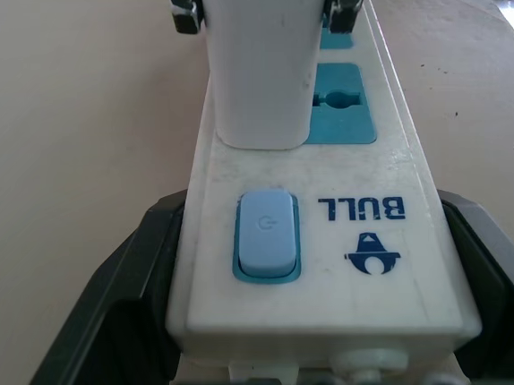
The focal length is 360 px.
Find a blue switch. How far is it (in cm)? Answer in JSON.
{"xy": [266, 246], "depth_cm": 6.9}
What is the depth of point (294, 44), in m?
0.07
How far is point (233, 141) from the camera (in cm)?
9.0
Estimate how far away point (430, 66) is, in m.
0.16
